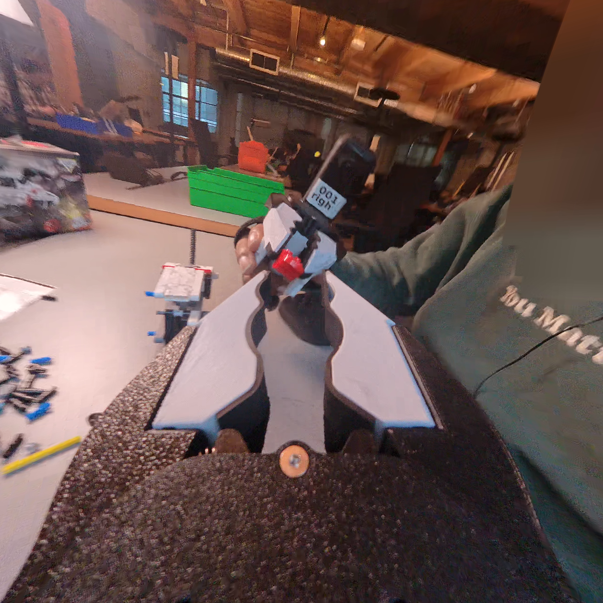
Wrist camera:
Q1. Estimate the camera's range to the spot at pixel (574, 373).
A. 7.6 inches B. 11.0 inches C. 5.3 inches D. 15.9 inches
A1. A. 7.6 inches

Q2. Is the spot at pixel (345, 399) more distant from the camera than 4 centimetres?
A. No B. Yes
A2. B. Yes

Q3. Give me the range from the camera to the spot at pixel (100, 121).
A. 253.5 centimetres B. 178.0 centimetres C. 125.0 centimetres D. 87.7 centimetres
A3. A. 253.5 centimetres

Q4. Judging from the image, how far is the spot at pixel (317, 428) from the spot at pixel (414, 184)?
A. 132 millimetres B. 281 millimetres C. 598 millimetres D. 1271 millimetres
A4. D. 1271 millimetres

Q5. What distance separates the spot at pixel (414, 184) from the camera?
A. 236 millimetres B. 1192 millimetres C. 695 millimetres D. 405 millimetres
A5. B. 1192 millimetres

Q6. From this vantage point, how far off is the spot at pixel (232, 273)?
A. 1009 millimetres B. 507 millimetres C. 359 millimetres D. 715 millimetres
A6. B. 507 millimetres

